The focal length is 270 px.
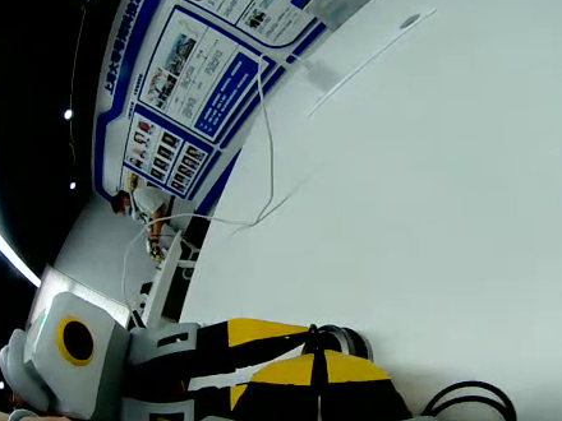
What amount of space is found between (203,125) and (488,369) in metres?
2.90

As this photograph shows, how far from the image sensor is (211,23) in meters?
1.78

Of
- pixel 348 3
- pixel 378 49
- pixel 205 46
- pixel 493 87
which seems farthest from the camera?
pixel 205 46

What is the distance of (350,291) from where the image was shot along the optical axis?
0.542 feet

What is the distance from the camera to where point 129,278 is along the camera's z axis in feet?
12.11

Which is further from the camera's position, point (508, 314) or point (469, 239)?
point (469, 239)

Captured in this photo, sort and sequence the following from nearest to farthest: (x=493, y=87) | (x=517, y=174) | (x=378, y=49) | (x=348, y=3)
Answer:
(x=517, y=174) < (x=493, y=87) < (x=378, y=49) < (x=348, y=3)

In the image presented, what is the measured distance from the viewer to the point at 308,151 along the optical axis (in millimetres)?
364

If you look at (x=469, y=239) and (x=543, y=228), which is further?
(x=469, y=239)

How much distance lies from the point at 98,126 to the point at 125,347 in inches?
145.77

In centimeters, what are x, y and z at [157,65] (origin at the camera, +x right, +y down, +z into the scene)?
(-122.7, -138.6, 213.6)

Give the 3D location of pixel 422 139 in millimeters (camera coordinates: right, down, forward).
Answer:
(102, -54, 174)

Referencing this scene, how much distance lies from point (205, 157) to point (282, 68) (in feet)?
4.62

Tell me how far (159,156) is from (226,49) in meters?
1.67

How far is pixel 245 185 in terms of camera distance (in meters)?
0.59

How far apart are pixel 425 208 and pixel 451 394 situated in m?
0.10

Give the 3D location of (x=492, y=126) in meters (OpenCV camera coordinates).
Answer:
(0.125, -0.054, 0.120)

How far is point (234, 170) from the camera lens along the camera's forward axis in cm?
87.2

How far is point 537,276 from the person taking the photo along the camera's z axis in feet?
0.23

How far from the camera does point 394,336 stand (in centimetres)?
11.9

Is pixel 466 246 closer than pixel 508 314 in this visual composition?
No

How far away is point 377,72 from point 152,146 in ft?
10.57

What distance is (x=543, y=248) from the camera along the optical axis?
0.07m
